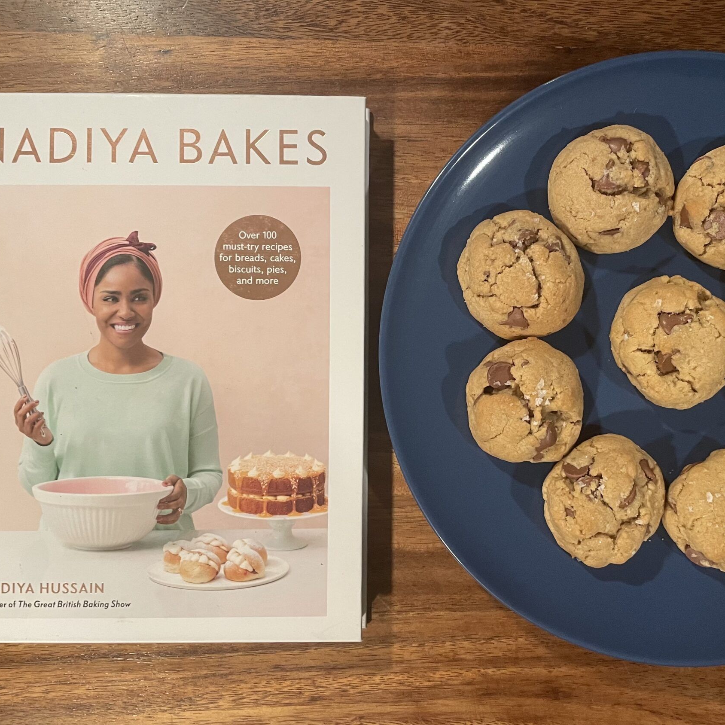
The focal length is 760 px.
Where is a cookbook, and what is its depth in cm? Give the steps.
Location: (151, 370)
Edge pixels: (138, 638), (165, 97)
Apparent span = sqrt((165 - 138)^2 + (638 - 97)^2) = 542 px
Physical span: about 26.3 cm
Distance = focal length * physical span / apparent span = 760 * 26.3 / 542 = 36.9 cm
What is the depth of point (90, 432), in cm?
36.7
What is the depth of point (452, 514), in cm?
34.6
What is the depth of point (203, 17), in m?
0.375
